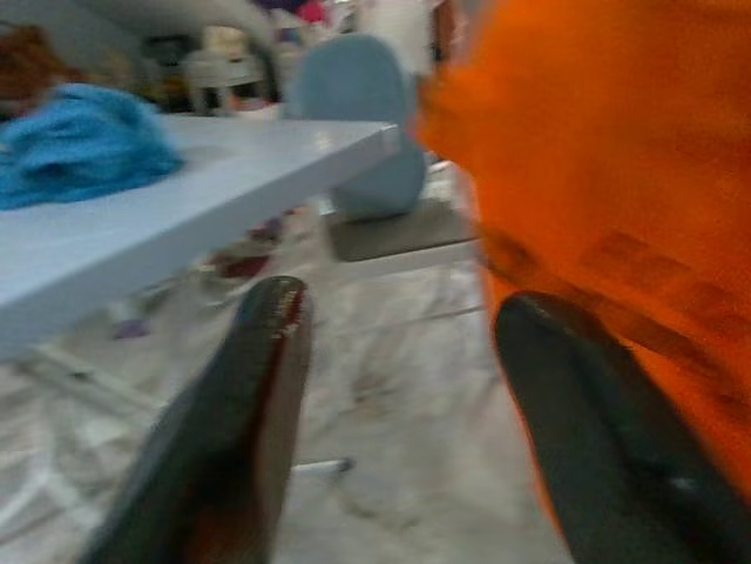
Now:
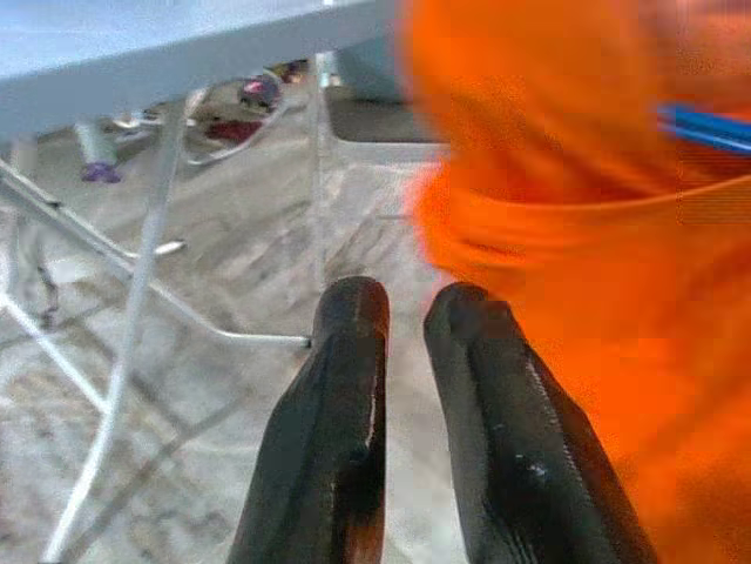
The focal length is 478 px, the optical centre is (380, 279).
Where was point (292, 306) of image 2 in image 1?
[321, 430]
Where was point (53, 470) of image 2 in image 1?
out of view
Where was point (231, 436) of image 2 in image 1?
out of view
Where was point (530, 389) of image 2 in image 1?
on the gripper
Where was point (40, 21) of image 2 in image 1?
[60, 233]
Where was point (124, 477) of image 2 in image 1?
out of view
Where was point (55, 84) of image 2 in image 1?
[71, 286]
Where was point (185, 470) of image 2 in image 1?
out of view
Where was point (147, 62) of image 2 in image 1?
[147, 250]
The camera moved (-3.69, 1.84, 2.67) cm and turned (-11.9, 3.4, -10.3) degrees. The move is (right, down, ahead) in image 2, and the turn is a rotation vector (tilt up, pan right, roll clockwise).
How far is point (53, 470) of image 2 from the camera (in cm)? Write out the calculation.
Same point in image 1: out of view, so can't triangulate
Estimated depth ~ 81.2 cm
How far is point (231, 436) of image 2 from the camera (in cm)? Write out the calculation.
Same point in image 1: out of view, so can't triangulate
Estimated depth ~ 88.5 cm
